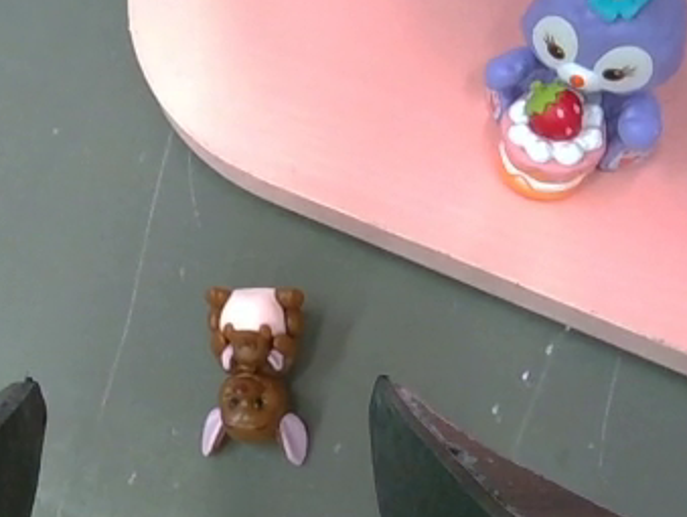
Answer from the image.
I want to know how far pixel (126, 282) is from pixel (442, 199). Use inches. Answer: 4.2 inches
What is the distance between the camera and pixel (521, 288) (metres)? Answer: 0.225 metres
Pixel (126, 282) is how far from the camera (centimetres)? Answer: 26.0 centimetres
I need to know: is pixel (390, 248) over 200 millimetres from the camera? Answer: Yep
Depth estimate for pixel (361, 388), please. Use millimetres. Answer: 242 millimetres
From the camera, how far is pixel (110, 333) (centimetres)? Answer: 25.3 centimetres
